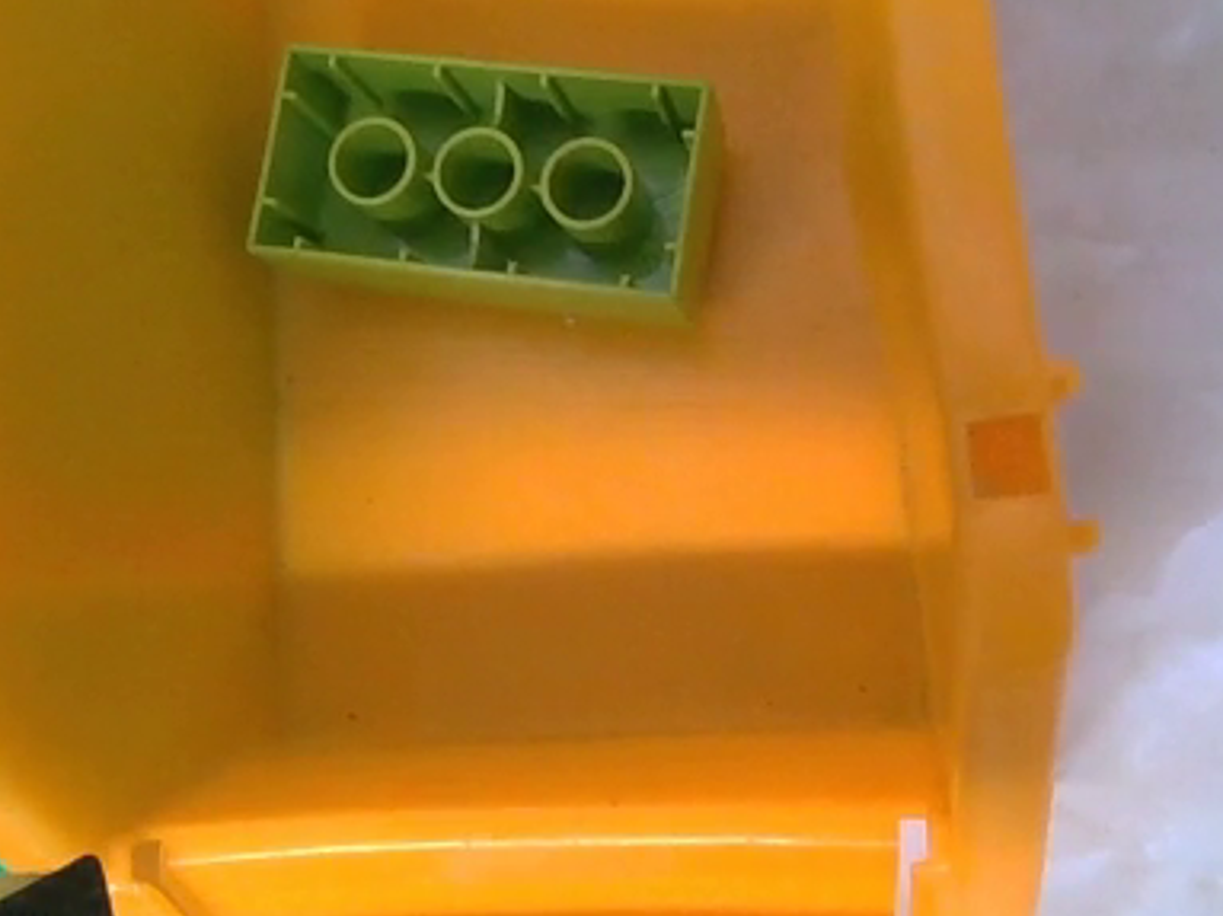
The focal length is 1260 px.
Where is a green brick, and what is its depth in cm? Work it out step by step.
Position in the image: (429, 177)
Endpoints: (267, 162), (715, 206)
Span in pixels = √((715 − 267)² + (206 − 162)²) = 450 px
Real span ≈ 6.5 cm
Depth = focal length × real span / span in pixels = 1260 × 6.5 / 450 = 18.2 cm
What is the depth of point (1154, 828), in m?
0.179
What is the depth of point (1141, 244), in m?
0.187
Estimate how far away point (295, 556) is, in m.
0.200
